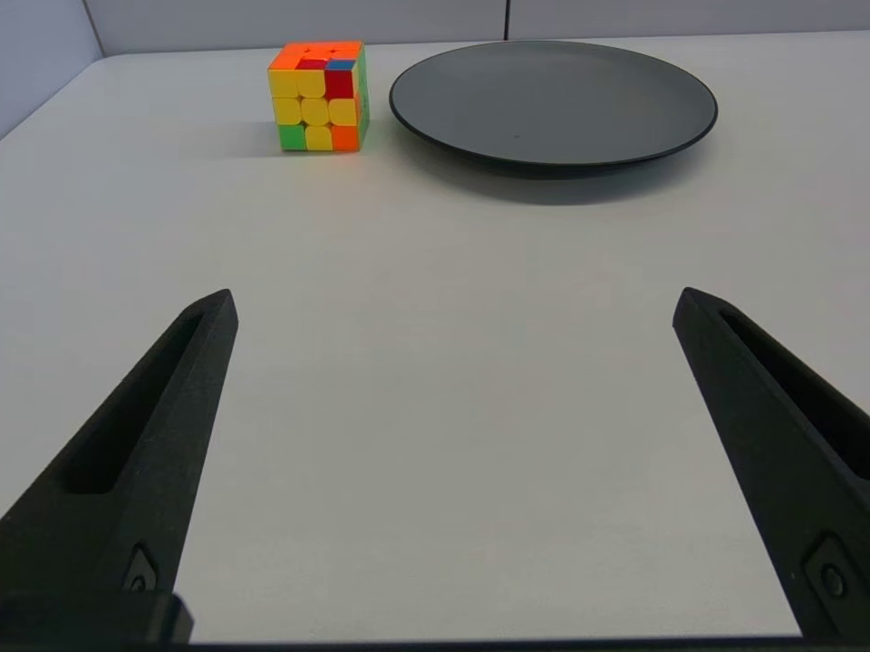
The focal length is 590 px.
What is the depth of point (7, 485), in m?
0.212
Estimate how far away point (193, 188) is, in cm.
37.4
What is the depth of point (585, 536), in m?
0.191
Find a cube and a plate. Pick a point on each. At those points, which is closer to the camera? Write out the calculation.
Cube: at (315, 71), depth ≈ 37.0 cm
Plate: at (541, 107), depth ≈ 43.5 cm
Compare the depths: 37.0 < 43.5
Closer: cube
